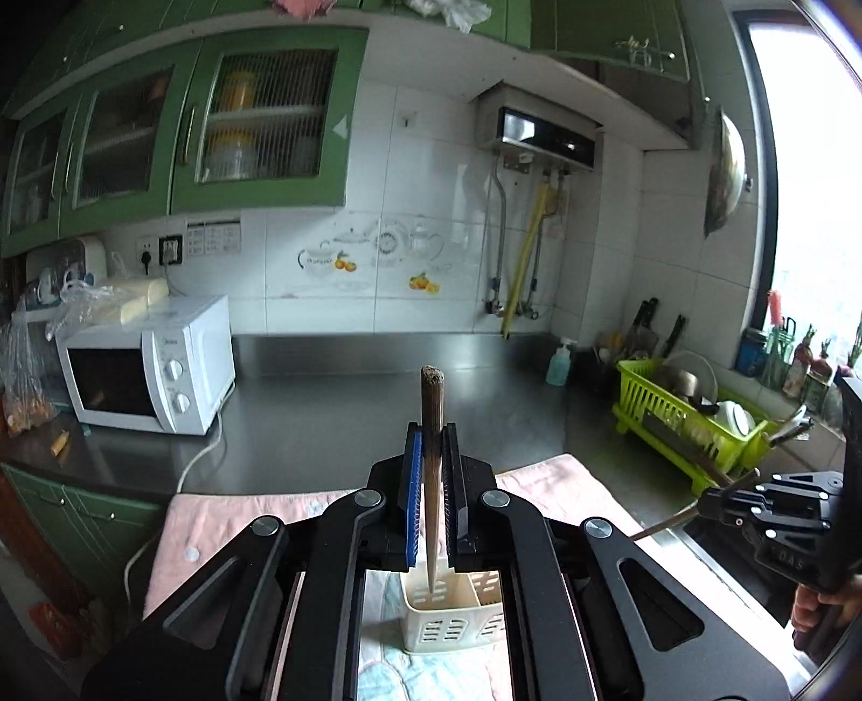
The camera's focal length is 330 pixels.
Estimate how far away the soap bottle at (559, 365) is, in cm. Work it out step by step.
True size ≈ 15.9 cm
Endpoints: (554, 385), (567, 338)
Size in the image = sqrt((567 - 554)^2 + (385 - 338)^2) = 49 px
Distance from the camera = focal length * true size / size in the image = 330 * 15.9 / 49 = 107.1 cm
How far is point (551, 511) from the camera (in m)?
0.504
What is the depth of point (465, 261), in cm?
101.7
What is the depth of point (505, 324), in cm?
112.5
